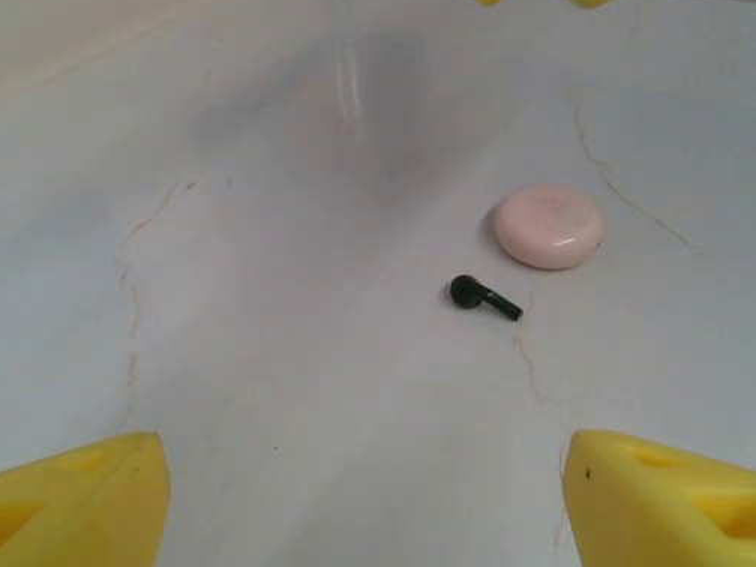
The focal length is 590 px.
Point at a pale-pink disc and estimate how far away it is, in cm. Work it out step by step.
Pixel: (546, 224)
Opposite edges: (495, 227), (602, 227)
Size in pixels = 602 - 495 = 107 px
Real size ≈ 4.8 cm
Depth = focal length · real size / size in pixels = 590 · 4.8 / 107 = 26.5 cm
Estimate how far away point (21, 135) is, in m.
0.425
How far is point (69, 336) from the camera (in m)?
0.274
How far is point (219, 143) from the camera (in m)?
0.389
